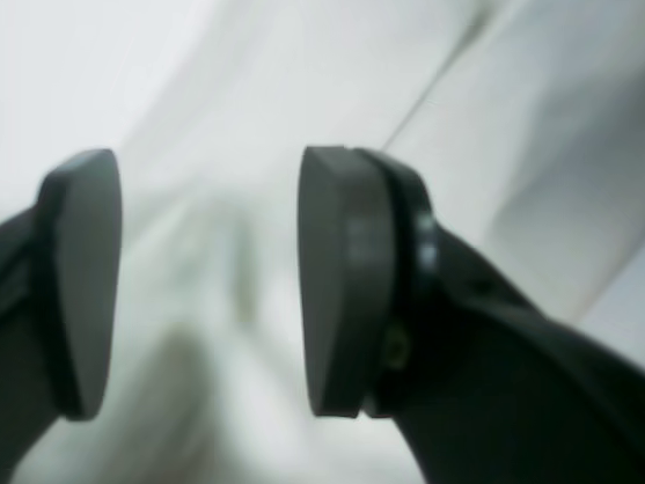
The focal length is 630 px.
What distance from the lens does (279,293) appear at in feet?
0.675

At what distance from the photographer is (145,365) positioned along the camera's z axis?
0.205 meters

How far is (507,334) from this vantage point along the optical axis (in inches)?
3.05

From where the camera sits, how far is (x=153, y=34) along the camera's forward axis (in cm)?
20.7

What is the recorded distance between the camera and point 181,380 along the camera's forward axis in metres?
0.204

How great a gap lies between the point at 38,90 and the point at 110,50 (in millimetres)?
29

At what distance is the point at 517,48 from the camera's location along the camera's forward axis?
0.699 feet

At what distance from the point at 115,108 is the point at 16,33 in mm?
46

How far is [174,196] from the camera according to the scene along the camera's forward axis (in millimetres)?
206

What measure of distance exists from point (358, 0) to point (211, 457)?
0.518 ft

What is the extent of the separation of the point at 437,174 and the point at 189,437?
0.118 metres

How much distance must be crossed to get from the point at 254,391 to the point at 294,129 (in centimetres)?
8.7

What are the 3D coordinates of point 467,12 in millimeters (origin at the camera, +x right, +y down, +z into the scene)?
(46, -75, 212)

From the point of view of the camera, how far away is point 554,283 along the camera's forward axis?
0.212 m

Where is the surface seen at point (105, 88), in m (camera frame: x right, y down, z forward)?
(-0.074, -0.053, 0.206)

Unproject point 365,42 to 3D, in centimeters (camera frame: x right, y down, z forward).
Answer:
(1.3, -6.6, 21.0)

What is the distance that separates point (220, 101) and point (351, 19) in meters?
0.051

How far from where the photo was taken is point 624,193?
0.708 feet
